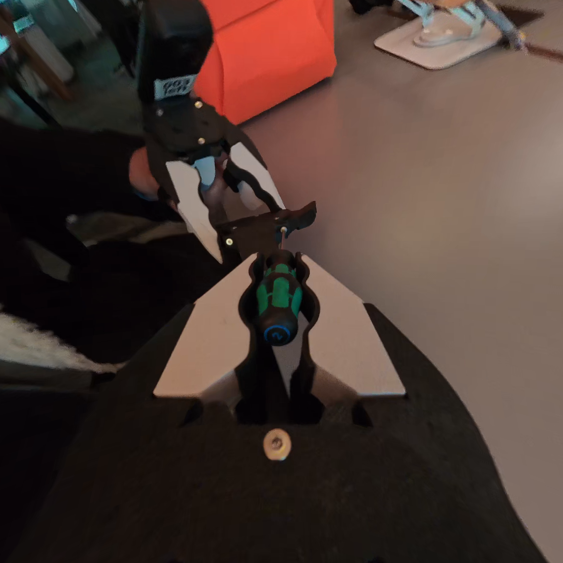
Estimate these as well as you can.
Identify whichever of the spot at pixel <286, 327> and the spot at pixel <126, 235> lies farther from the camera.
Answer:
Of the spot at pixel <286, 327> and the spot at pixel <126, 235>, the one sitting further away is the spot at pixel <126, 235>.
Tell me whether the spot at pixel <224, 185> is closer to the camera than the spot at pixel <355, 544>. (yes/no)
Answer:
no
The spot at pixel <265, 101> further away than the spot at pixel <90, 283>? (yes/no)
Answer:
yes
Find the depth of the spot at pixel <461, 294>.
Answer:
The spot at pixel <461, 294> appears at a camera distance of 244mm.
How far is the spot at pixel <265, 101> located from the spot at pixel <461, 294>?
Answer:
As the crow flies, the spot at pixel <265, 101> to the spot at pixel <461, 294> is 515mm.
Distance between the spot at pixel <355, 544> and the spot at pixel <224, 185> please
Answer:
A string stretched from the spot at pixel <355, 544> to the spot at pixel <224, 185> would measure 299mm.
